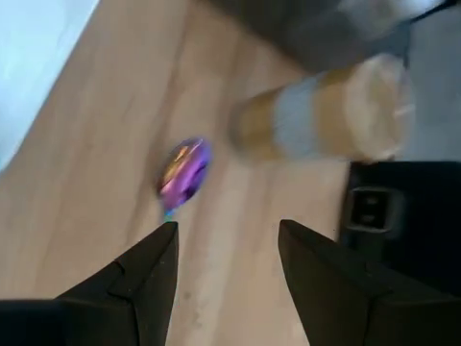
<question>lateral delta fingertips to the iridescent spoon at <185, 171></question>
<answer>Left by 0.7 in</answer>
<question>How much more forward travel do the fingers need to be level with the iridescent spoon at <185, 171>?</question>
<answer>4.1 in</answer>
